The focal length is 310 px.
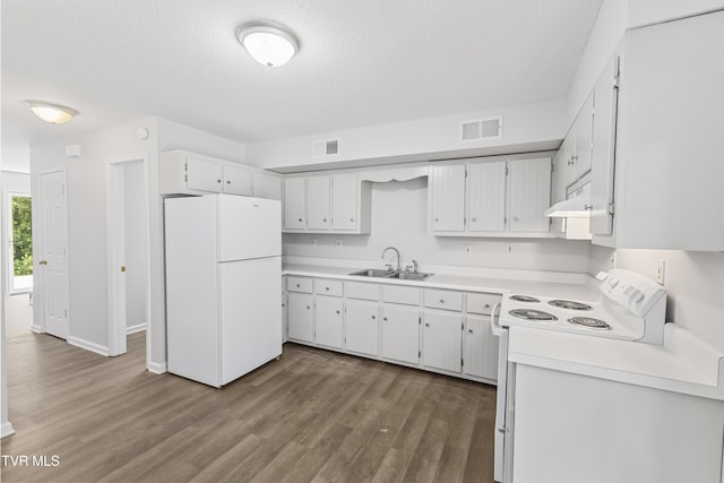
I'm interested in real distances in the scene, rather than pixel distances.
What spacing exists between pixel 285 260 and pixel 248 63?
116 inches

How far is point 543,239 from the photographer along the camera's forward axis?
10.5ft

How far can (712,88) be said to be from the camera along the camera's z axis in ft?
3.43

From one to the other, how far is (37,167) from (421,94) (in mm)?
5040

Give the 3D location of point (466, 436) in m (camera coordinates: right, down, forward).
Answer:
(0.74, 1.37, 2.21)

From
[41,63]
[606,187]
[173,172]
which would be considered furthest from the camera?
[173,172]

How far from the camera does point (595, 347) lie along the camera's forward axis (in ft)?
4.62

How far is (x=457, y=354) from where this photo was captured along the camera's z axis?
300 cm

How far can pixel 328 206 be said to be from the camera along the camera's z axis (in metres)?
3.99

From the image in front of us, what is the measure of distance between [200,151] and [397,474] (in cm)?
359

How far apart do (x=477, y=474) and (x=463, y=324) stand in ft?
4.20

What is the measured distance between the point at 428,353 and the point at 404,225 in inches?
59.4

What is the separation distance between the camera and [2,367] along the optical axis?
2168 mm

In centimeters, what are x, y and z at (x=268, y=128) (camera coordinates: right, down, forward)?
(-105, -127, 354)

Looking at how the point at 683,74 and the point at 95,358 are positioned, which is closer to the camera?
the point at 683,74

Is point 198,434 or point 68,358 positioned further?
point 68,358

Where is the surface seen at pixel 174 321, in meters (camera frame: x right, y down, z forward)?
(-1.82, 0.78, 3.05)

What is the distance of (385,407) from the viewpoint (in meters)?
2.57

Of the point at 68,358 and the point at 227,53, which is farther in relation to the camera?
the point at 68,358

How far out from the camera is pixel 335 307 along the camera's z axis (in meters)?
3.59

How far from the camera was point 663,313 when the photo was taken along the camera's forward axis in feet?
4.67

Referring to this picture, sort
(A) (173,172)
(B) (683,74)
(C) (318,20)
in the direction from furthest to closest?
1. (A) (173,172)
2. (C) (318,20)
3. (B) (683,74)

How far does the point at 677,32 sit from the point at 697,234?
2.33ft
